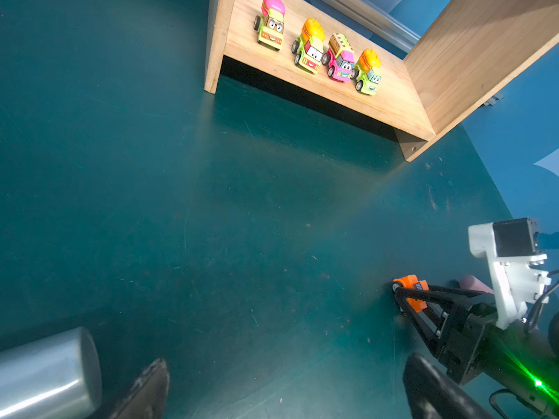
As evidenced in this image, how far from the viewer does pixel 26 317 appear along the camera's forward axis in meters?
0.151

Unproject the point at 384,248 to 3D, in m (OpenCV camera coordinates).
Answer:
(0.147, 0.053, 0.321)

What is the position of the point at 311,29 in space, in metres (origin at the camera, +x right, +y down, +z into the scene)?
(0.039, -0.199, 0.299)

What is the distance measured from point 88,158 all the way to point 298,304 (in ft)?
0.751

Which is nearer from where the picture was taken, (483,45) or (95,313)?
(95,313)

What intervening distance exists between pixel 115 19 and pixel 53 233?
262 mm

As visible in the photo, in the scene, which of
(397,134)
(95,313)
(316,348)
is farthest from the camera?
(397,134)

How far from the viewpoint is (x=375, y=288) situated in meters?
0.283

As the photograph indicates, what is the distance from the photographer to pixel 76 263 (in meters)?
0.175

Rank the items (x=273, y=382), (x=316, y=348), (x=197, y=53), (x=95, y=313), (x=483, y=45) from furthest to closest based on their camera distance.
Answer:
(x=483, y=45)
(x=197, y=53)
(x=316, y=348)
(x=273, y=382)
(x=95, y=313)

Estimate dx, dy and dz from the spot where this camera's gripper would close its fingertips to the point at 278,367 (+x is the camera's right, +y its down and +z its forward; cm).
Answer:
(-0.3, 7.1, 10.6)

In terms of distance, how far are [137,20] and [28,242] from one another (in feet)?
0.930

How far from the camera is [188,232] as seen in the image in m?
0.219

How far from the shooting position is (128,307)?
174mm

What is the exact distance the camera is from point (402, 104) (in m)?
0.408

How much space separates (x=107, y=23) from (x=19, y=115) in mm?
156

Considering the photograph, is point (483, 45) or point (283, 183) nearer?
point (283, 183)

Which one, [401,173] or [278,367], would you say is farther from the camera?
[401,173]

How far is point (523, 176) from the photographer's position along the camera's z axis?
2.005 ft

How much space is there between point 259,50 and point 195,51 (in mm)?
107

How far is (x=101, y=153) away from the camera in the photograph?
0.221 meters

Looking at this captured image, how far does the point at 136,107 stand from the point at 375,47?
44.3 centimetres

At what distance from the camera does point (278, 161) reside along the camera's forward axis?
31.1 cm

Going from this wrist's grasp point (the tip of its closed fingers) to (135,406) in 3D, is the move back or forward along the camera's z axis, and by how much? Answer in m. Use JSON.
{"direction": "back", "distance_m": 0.022}

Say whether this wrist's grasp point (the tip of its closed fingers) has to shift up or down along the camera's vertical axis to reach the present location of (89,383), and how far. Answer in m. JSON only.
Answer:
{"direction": "down", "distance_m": 0.030}

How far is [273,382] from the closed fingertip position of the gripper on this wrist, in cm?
12.7

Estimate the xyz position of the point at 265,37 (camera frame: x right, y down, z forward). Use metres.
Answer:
(-0.015, -0.183, 0.288)
